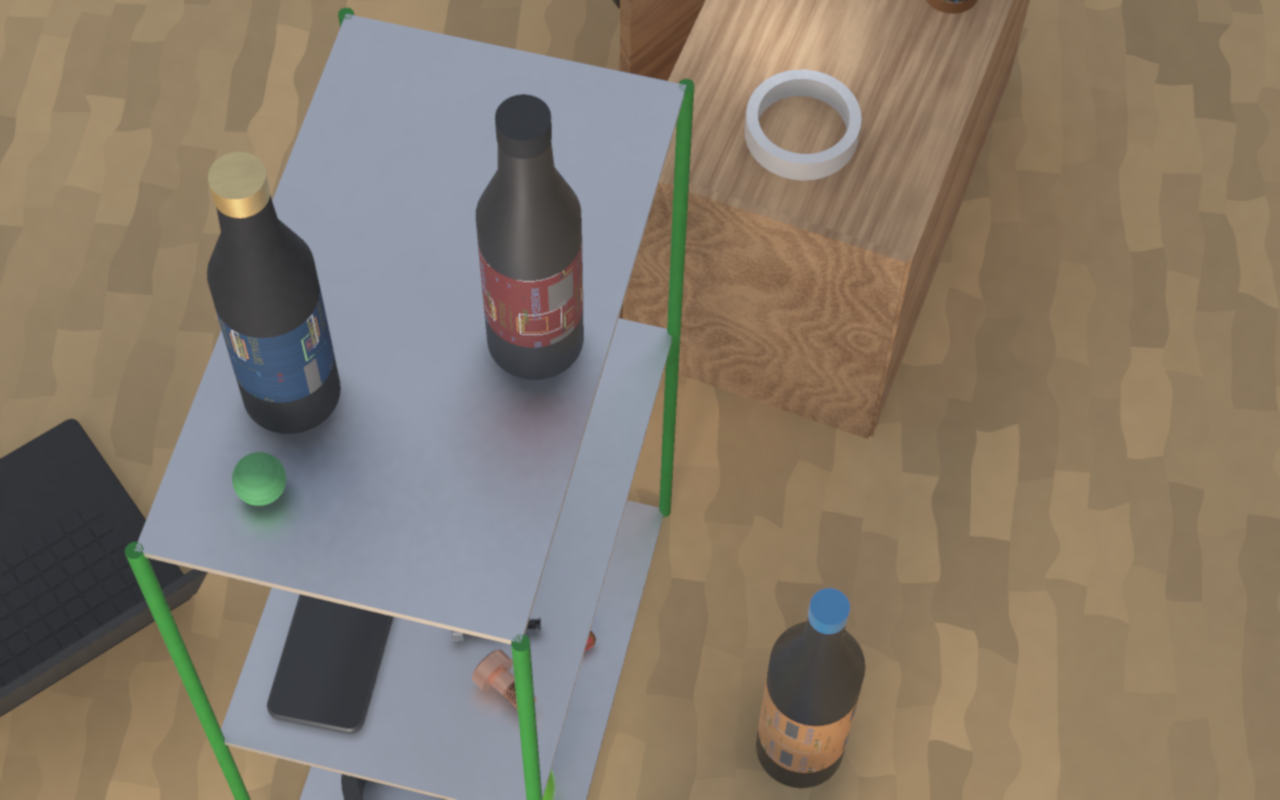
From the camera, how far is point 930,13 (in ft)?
6.395

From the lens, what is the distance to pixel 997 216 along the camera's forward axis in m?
2.216

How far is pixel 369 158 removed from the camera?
4.794 ft

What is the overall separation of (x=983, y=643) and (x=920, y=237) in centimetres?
38.9

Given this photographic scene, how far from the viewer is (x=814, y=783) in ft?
6.322

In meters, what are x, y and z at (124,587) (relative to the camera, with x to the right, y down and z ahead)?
(-0.455, 0.166, 2.001)

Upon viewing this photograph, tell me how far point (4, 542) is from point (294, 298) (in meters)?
0.882

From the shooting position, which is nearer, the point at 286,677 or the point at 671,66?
the point at 286,677

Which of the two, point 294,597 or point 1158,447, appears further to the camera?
point 1158,447

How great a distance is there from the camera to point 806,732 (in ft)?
5.956

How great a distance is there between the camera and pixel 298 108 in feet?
7.438

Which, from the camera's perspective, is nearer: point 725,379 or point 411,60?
point 411,60

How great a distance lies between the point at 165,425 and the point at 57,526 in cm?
13.8

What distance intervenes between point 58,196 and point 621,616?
2.323 ft

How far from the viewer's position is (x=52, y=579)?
6.574 feet

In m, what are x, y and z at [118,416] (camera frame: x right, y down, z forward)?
(-0.483, 0.015, 2.097)

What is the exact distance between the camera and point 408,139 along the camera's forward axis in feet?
4.818

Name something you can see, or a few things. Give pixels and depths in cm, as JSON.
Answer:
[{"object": "bolt", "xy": [496, 675], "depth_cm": 160.8}, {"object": "bottle", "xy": [810, 695], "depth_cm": 176.1}]
